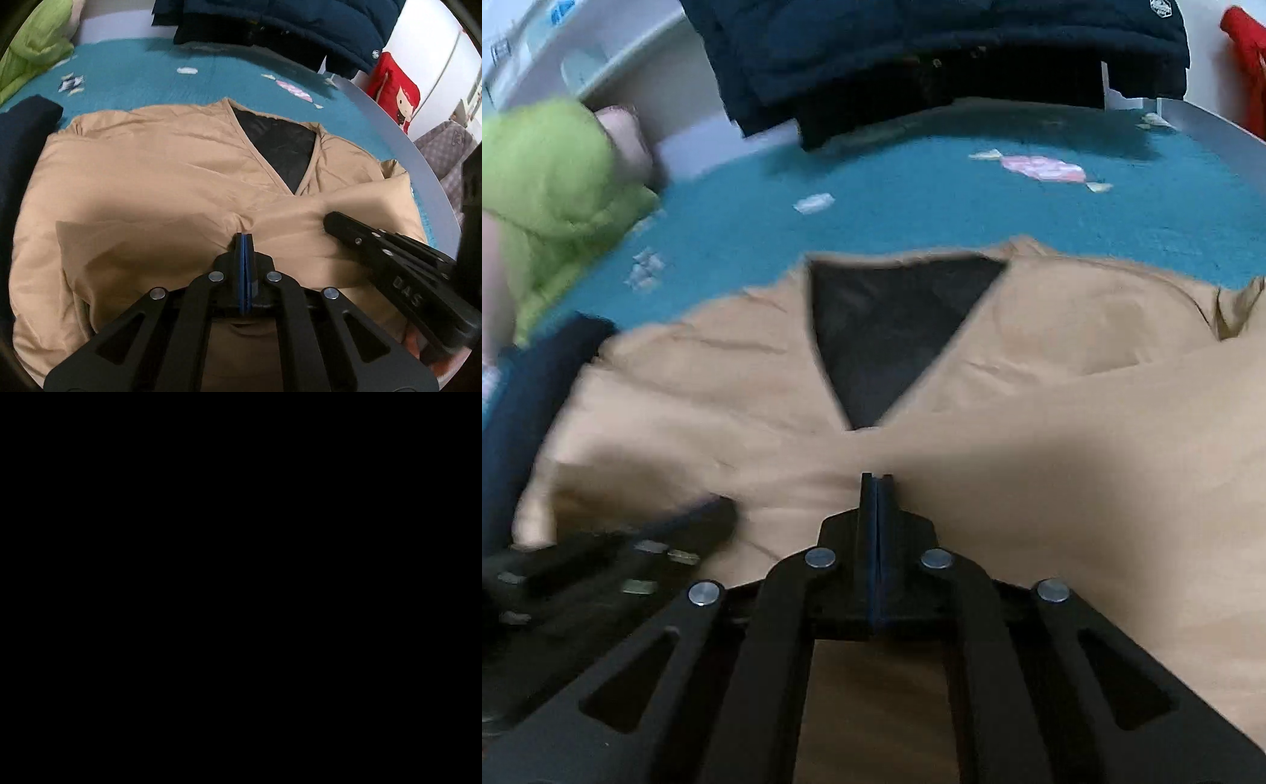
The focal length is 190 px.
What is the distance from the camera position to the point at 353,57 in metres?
0.273

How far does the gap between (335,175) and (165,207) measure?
16.9 centimetres

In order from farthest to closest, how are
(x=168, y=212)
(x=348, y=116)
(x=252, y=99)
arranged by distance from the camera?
(x=348, y=116), (x=252, y=99), (x=168, y=212)

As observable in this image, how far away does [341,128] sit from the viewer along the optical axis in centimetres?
32.5

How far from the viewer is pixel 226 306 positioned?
0.063m

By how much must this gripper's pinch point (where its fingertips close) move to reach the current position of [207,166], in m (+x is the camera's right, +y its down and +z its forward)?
(-0.024, -0.055, 0.005)

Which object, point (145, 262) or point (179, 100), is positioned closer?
point (145, 262)

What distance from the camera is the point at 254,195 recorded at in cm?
13.1

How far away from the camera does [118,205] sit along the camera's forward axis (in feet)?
0.322

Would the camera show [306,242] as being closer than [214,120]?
Yes

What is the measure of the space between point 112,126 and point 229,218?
0.440 ft

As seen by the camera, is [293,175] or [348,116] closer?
[293,175]

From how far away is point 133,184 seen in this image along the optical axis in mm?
108

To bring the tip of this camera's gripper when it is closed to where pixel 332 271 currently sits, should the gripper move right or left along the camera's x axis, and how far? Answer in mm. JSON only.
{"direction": "right", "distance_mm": 63}

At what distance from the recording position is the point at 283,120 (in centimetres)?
22.8

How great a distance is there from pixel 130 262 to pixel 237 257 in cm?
6.2

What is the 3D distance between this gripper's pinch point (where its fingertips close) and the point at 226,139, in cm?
8.7

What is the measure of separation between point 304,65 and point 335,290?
23.28 inches

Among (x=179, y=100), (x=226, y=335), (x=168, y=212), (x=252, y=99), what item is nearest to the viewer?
(x=226, y=335)

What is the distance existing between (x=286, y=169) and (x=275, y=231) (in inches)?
2.76

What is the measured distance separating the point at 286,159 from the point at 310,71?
680 millimetres

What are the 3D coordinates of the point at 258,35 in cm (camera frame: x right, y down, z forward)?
(4.6, -41.7, 35.4)

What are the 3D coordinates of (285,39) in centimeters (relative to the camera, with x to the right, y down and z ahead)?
(11.8, -40.8, 34.9)

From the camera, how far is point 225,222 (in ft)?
0.374

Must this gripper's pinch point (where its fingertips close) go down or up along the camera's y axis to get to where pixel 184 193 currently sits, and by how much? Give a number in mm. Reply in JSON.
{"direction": "up", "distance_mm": 35}

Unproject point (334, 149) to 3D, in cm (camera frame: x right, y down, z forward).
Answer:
(11.6, -5.6, 20.6)

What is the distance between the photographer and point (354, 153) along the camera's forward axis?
214mm
